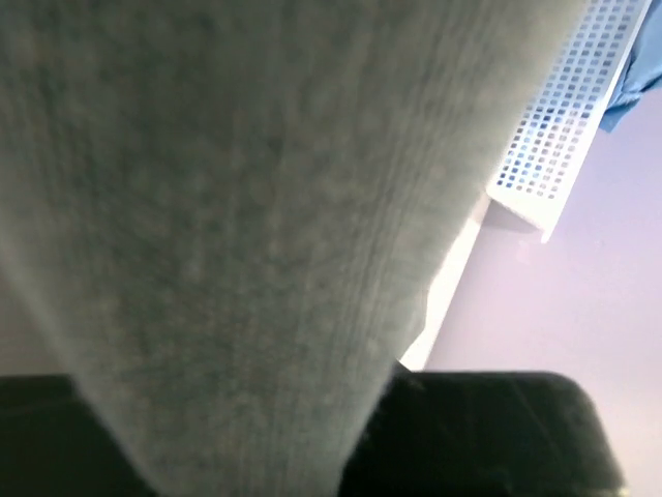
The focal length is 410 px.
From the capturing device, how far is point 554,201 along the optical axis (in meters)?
0.507

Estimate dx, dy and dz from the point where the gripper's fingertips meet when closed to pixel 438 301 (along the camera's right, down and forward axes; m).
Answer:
(0.176, 0.061, 0.511)

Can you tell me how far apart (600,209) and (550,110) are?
277mm

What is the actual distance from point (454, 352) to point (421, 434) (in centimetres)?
81.0

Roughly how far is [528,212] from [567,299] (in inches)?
10.59

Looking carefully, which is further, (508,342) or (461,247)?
(508,342)

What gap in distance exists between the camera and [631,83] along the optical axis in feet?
1.534

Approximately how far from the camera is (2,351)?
8.6 cm

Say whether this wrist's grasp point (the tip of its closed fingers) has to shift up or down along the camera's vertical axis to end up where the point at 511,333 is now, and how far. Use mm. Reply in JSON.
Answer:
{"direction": "down", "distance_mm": 131}

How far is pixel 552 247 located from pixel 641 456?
0.348 m

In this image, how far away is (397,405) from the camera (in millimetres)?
33

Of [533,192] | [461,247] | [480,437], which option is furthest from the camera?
[461,247]

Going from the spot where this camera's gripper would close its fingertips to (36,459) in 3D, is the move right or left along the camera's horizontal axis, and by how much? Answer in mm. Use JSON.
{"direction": "left", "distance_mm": 17}

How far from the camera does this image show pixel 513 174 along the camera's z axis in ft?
1.794

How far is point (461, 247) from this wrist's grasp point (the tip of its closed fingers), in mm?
539

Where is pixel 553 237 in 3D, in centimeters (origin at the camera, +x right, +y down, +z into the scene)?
(39.6, -3.0, 72.4)

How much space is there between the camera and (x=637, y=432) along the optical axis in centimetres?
63.2

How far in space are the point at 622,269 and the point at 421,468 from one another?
2.663 feet

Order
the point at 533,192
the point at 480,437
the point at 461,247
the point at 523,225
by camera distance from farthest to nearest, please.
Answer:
the point at 523,225 > the point at 461,247 > the point at 533,192 > the point at 480,437

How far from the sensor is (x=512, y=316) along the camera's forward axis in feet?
2.452

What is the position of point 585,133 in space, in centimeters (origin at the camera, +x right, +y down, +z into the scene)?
(30.6, -14.7, 48.7)

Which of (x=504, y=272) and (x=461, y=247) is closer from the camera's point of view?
(x=461, y=247)

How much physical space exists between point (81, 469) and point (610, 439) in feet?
2.703

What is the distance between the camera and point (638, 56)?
458 mm

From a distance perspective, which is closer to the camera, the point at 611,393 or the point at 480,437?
the point at 480,437

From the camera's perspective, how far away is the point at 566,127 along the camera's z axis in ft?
1.653

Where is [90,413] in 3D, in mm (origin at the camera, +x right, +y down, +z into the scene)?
(-20, 13, 33)
